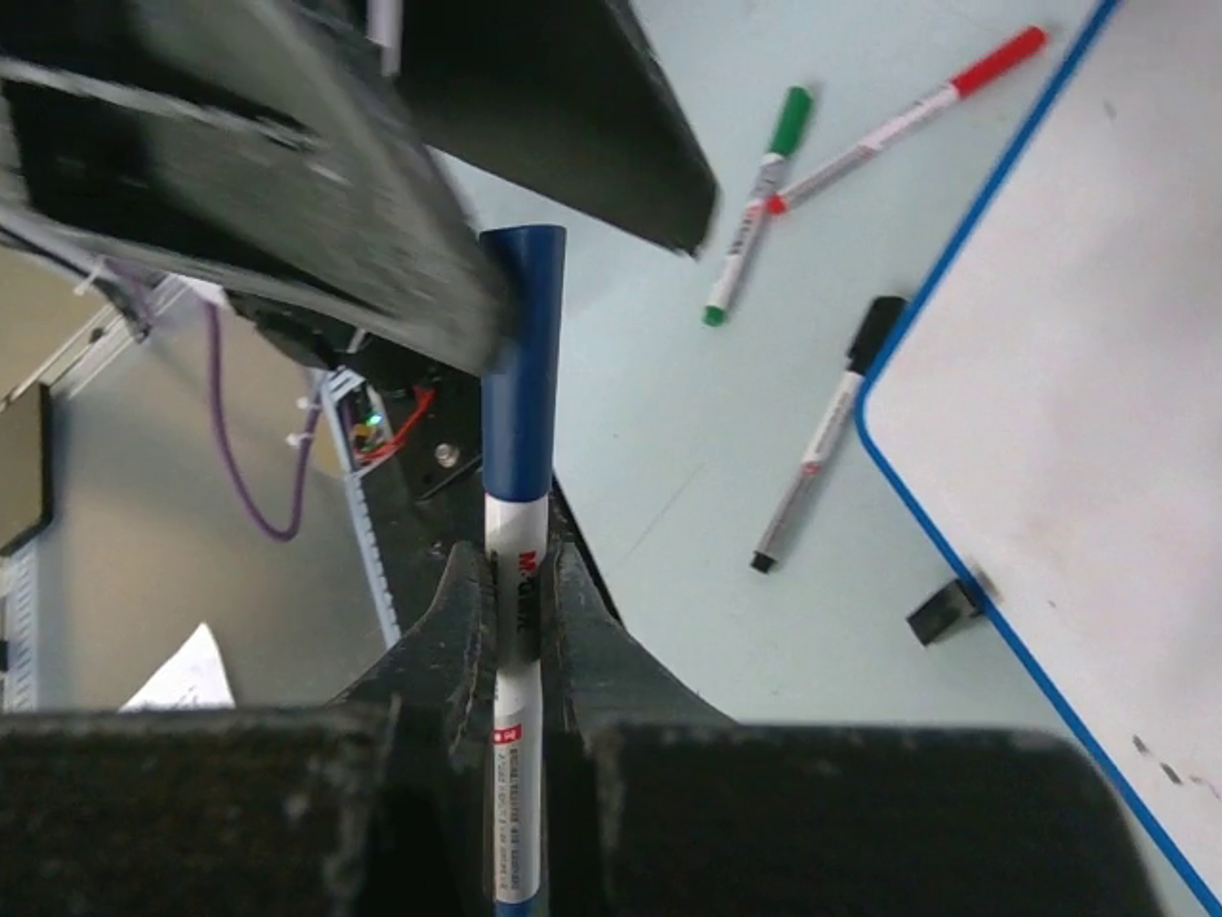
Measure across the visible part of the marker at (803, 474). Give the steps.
Real size ≈ 13.9 cm
Edge pixels: (757, 570), (891, 297)
Size in pixels = √((891 - 757)² + (570 - 297)²) = 304 px
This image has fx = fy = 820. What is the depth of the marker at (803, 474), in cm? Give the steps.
Distance = focal length × real size / size in pixels = 820 × 13.9 / 304 = 37.5 cm
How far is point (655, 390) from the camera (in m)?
0.435
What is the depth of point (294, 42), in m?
0.099
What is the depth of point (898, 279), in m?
0.385
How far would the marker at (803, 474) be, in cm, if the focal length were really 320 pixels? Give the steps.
Distance = focal length × real size / size in pixels = 320 × 13.9 / 304 = 14.6 cm
